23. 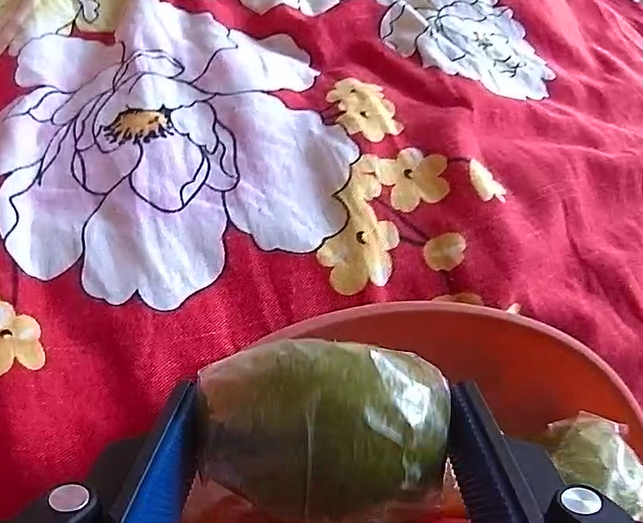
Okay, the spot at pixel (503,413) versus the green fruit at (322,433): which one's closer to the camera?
The green fruit at (322,433) sits closer.
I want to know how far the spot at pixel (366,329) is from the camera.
It's about 0.149m away.
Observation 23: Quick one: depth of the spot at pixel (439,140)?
It's 0.205m away.
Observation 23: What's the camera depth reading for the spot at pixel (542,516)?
0.074m, roughly.
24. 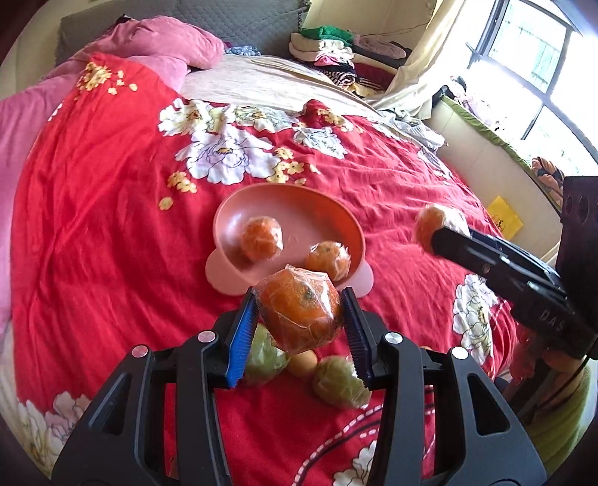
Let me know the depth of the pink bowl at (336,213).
0.265m or so.
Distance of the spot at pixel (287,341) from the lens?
The spot at pixel (287,341) sits about 0.096m away.
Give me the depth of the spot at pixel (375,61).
Estimated at 1.306m.
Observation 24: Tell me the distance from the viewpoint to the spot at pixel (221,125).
Approximately 0.360m.
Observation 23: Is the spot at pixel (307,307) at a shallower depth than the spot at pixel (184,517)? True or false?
False.
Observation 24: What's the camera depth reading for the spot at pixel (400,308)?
Roughly 0.215m.
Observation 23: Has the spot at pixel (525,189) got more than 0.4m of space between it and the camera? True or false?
False.
